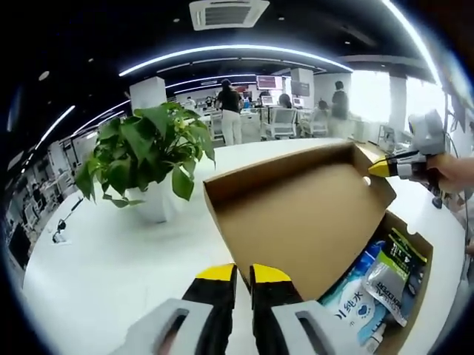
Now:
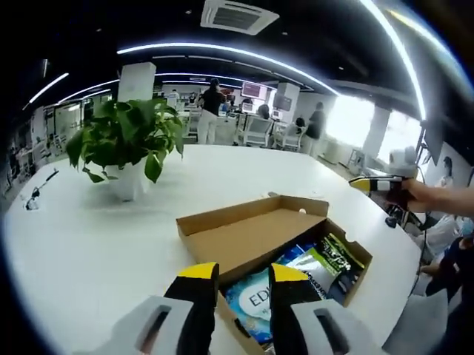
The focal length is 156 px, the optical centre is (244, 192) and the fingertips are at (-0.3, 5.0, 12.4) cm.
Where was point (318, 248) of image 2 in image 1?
[386, 249]
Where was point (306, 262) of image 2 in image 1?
[378, 271]
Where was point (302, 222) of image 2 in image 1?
[366, 220]
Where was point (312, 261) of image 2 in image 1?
[383, 267]
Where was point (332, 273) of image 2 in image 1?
[402, 277]
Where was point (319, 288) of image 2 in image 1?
[391, 298]
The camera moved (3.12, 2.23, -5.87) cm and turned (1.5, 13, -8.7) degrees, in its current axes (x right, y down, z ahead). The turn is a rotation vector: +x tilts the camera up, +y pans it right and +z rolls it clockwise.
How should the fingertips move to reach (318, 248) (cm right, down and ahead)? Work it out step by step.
In image 1: (386, 249)
Lens distortion: too large to triangulate
Depth by eye ≈ 25.8 cm
Right of the camera ≈ 14.2 cm
Down from the camera ≈ 10.6 cm
From the fingertips = (right, down, depth) − fingertips = (14.2, 10.6, 25.8) − (-0.3, 5.0, 12.4) = (14.5, 5.6, 13.4) cm
Between the fingers? no
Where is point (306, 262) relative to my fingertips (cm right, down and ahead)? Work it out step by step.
In image 1: (378, 271)
Lens distortion: too large to triangulate
Depth by eye ≈ 22.7 cm
Right of the camera ≈ 10.6 cm
Down from the camera ≈ 11.9 cm
From the fingertips = (right, down, depth) − fingertips = (10.6, 11.9, 22.7) − (-0.3, 5.0, 12.4) = (10.9, 6.9, 10.3) cm
Between the fingers? no
